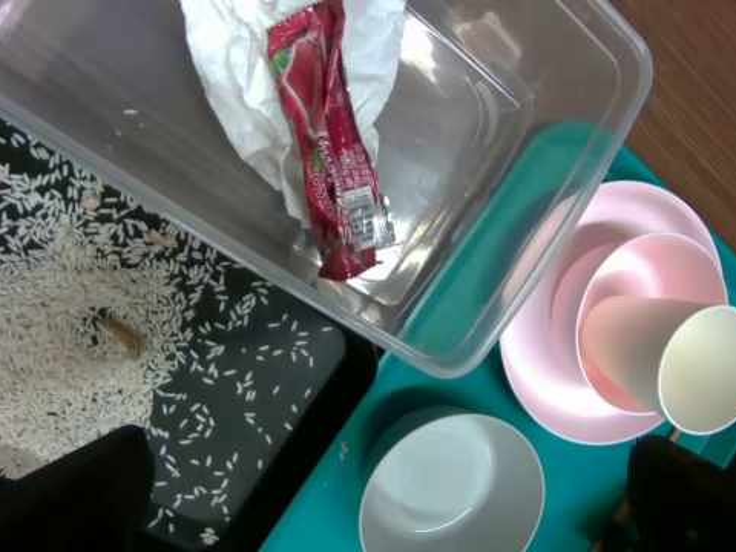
**What distance is point (686, 348) from the camera at in inches? Tell me briefly.**
10.5 inches, roughly.

**Point (592, 42) is it farther from camera than point (310, 379)?**
nope

**What's the depth to point (209, 296) in inches? Answer in a sentence.**
I'd estimate 11.6 inches.

**What distance is point (701, 78) from the camera at in inches? Tell me briefly.**
About 14.0 inches.

**Can you estimate how far point (592, 42) is from point (209, 296) in inches? Answer in a sentence.**
I'd say 9.7 inches.

**Camera-to-point (657, 94) range in inches? Answer in a sentence.**
It's 13.8 inches away.

**How far into the scene is point (726, 195), counting from the camera in inches? Tell me briefly.**
14.7 inches.

